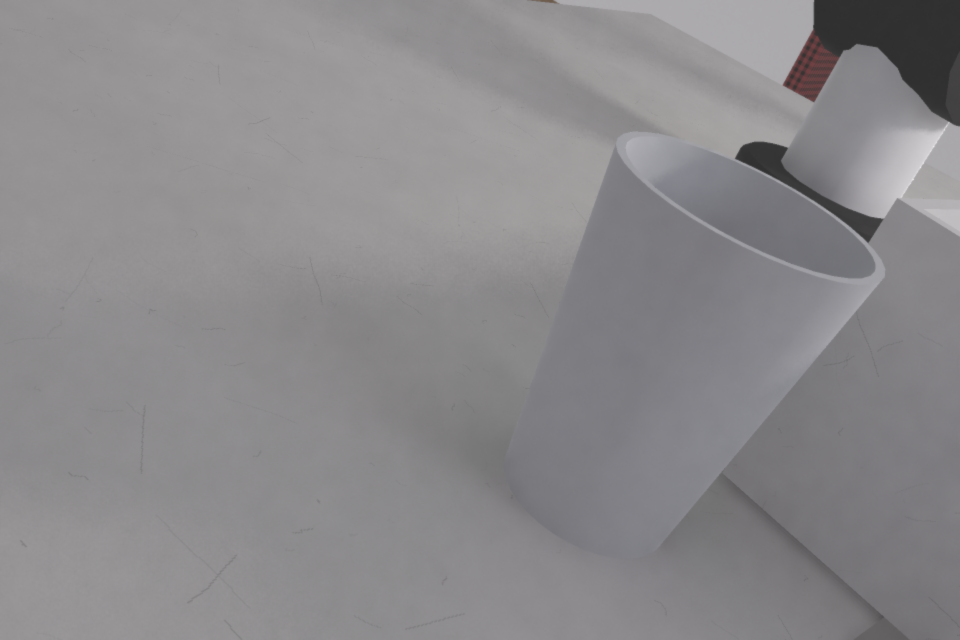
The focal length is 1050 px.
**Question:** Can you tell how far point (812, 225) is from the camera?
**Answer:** Roughly 33.0 cm from the viewpoint.

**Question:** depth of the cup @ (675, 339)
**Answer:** 28.2 cm, roughly.

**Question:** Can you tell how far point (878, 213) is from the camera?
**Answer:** I'd estimate 69.6 cm.

